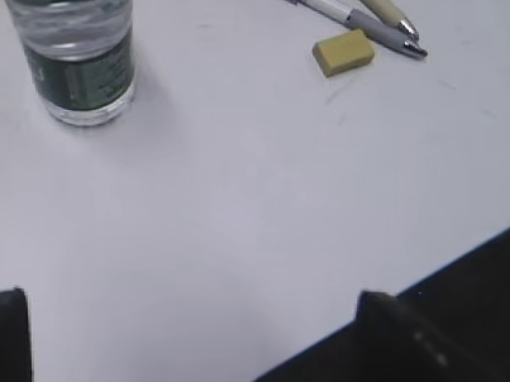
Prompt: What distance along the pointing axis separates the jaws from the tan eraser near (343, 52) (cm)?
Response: Roughly 29.1 cm.

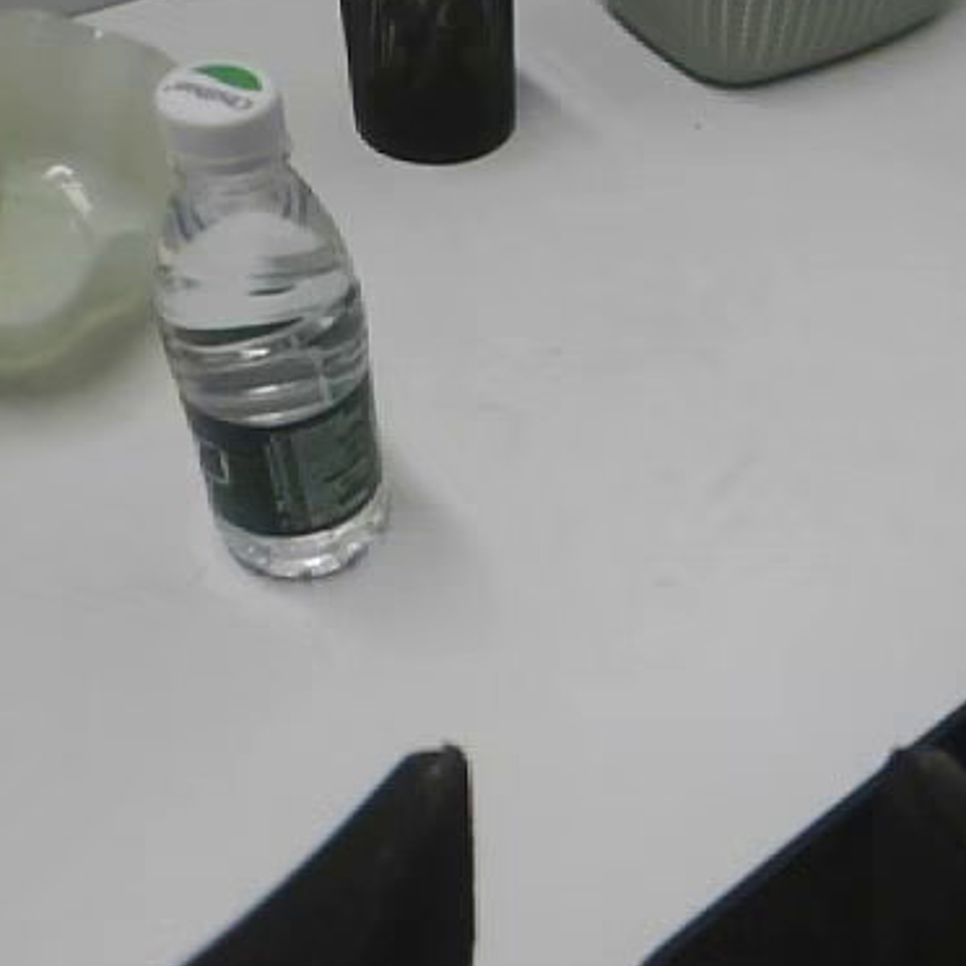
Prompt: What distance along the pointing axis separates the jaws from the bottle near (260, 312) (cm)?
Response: Roughly 24.9 cm.

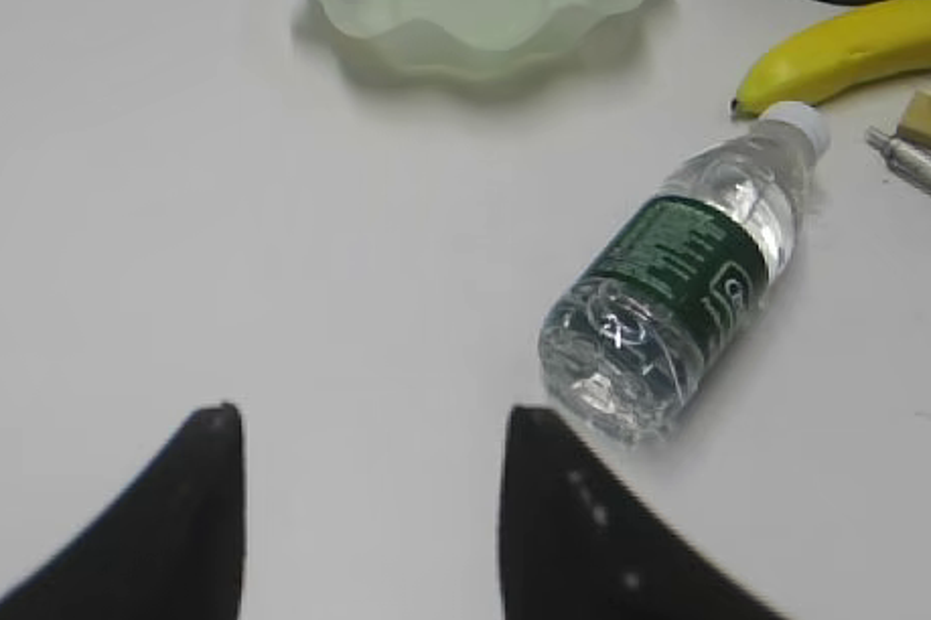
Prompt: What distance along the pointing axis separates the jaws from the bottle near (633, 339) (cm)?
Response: Roughly 22.0 cm.

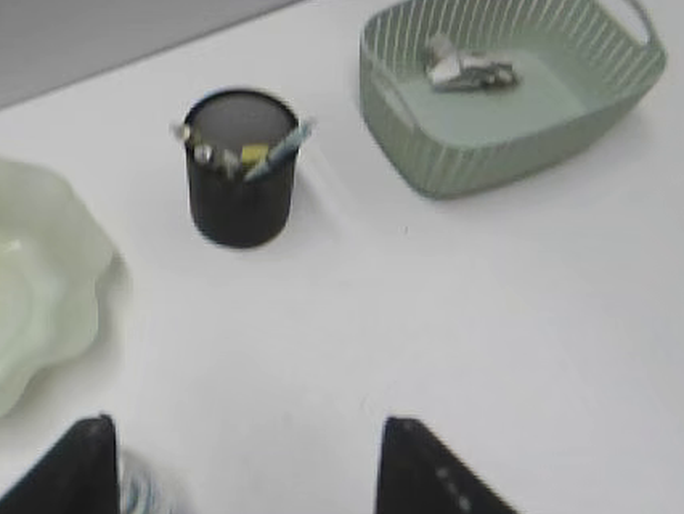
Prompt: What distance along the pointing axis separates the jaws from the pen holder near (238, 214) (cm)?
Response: Roughly 43.3 cm.

